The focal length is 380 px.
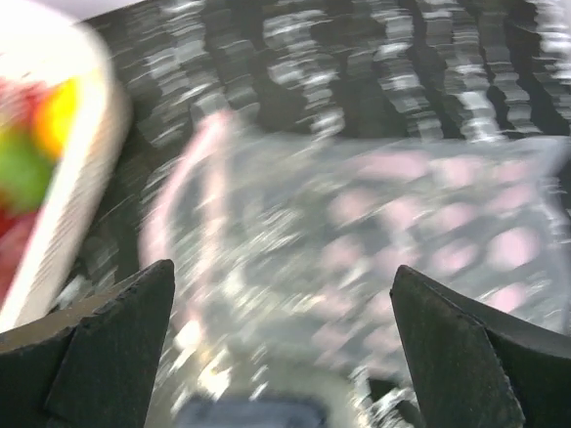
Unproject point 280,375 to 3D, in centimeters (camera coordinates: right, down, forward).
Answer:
(-0.6, 16.8, 39.1)

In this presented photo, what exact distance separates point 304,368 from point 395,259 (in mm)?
146

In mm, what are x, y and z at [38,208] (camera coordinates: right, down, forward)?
(-250, -5, 383)

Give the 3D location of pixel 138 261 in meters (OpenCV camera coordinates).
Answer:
(-0.165, 0.053, 0.427)

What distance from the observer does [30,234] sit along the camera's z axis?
38.1cm

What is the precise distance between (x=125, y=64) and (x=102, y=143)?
0.135 meters

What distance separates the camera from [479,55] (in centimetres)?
40.2

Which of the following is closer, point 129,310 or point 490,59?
point 129,310

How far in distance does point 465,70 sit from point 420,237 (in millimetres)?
182

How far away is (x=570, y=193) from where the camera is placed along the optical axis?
1.228 ft

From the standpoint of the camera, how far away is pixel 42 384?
2.74 inches

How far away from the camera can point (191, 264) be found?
418 mm

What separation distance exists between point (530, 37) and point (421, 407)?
0.426 m

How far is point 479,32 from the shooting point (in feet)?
1.327

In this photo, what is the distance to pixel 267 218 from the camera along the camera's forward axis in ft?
1.353

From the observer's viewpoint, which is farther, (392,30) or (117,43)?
(117,43)

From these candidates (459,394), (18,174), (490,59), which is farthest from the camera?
(490,59)

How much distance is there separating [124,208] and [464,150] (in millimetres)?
375

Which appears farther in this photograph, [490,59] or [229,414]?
[490,59]

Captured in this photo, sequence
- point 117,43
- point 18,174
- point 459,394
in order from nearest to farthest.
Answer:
1. point 459,394
2. point 18,174
3. point 117,43

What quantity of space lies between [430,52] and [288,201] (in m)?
0.219

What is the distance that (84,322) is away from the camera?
8.8cm

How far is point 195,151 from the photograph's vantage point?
43.2 centimetres
